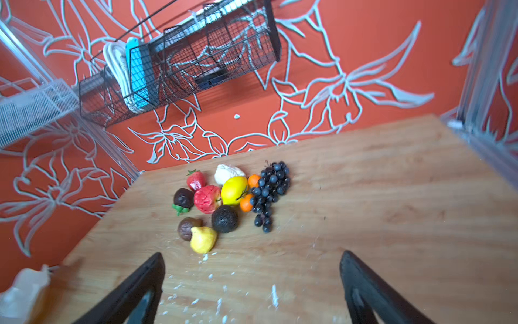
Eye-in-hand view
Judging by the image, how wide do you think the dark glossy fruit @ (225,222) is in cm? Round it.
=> 6
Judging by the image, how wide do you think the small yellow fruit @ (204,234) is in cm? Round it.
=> 5
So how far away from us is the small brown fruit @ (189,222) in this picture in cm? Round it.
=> 44
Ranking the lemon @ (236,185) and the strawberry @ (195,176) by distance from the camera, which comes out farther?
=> strawberry
